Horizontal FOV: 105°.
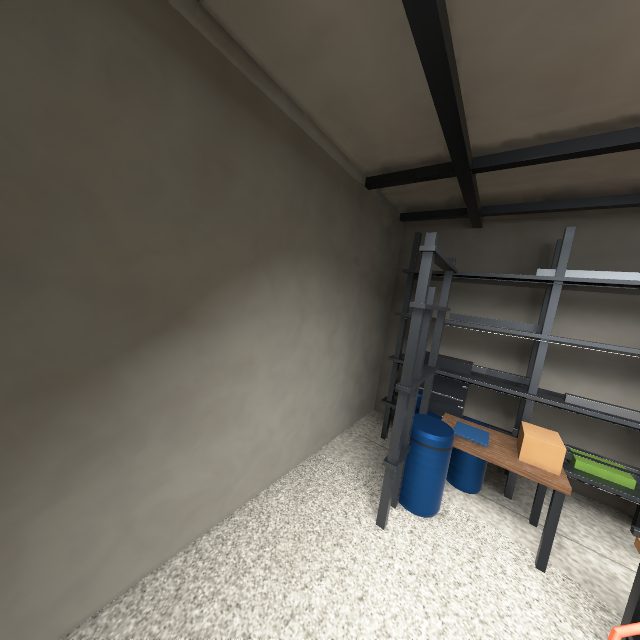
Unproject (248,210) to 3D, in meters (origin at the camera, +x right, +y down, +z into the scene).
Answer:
(-0.519, -0.795, 1.786)

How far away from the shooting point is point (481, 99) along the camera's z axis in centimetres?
170.1

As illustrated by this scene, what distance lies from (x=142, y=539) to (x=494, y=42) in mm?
3593

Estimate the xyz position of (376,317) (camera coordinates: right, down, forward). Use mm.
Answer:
(910, -40, 3963)

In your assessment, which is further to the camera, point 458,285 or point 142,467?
point 458,285

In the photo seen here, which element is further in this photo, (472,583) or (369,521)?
(369,521)

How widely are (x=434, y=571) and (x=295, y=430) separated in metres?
1.590

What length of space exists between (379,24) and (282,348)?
2214mm

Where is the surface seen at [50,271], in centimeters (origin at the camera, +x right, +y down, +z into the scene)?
(-116.8, -21.0, 106.7)

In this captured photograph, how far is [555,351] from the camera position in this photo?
3122 mm

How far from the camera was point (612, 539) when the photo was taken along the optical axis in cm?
242.1

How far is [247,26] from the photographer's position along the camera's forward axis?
1.423m

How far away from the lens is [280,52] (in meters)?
1.554

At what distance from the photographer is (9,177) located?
942mm

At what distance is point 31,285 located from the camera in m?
1.031

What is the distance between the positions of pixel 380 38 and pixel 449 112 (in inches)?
22.75

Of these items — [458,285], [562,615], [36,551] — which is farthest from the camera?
[458,285]

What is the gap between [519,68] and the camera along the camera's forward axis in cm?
145.7

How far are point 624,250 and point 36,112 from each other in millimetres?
4899

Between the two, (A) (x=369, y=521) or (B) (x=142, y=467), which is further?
(A) (x=369, y=521)

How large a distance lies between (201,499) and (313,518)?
39.57 inches

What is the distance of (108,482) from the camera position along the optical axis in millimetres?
1374

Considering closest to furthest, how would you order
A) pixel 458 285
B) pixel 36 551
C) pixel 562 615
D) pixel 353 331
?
pixel 36 551 < pixel 562 615 < pixel 353 331 < pixel 458 285
